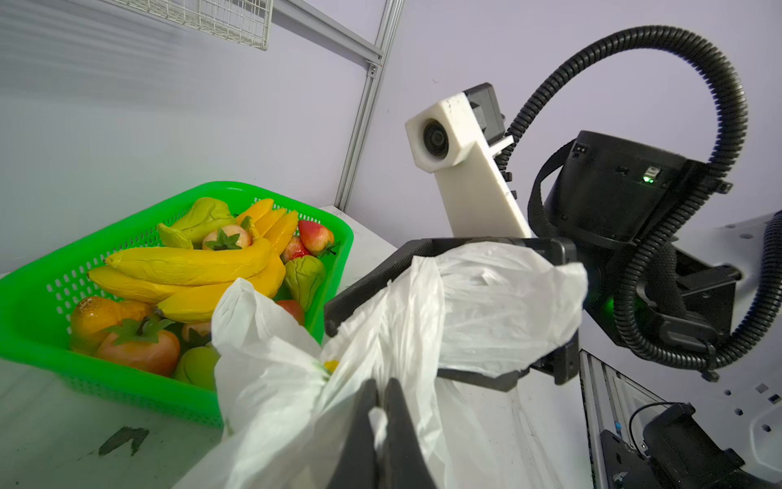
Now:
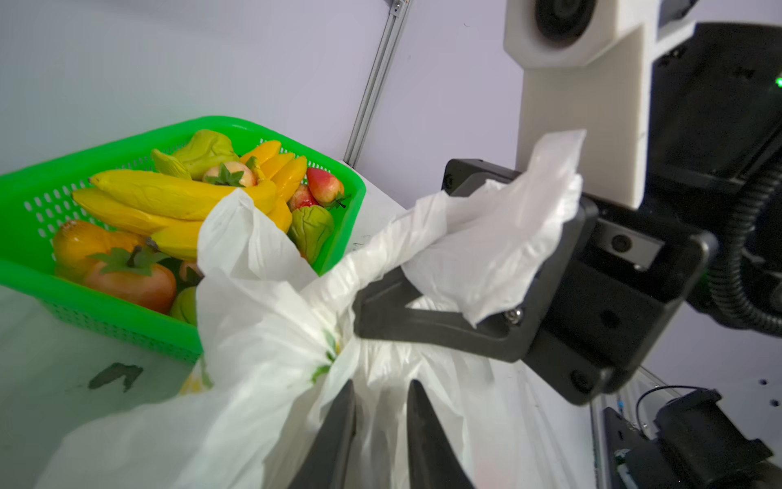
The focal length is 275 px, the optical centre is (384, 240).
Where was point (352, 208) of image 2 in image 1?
[341, 255]
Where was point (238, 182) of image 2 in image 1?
[235, 244]
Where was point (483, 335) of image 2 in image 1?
moved
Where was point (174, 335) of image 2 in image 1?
[179, 396]
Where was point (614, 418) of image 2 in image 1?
[611, 441]
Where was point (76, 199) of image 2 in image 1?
[91, 277]
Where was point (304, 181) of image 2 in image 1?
[296, 233]
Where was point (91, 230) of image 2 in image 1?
[104, 304]
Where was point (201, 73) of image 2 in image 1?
[200, 146]
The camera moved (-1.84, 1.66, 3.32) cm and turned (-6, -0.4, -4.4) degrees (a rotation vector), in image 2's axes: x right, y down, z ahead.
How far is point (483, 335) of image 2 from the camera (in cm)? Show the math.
In image 1: it moved, so can't triangulate
Estimated depth ≈ 10.5 cm
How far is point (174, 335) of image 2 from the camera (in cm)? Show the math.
In image 1: (179, 396)
Lens distortion: small, but non-square pixels can throw off triangulation
Estimated depth ≈ 18.3 cm
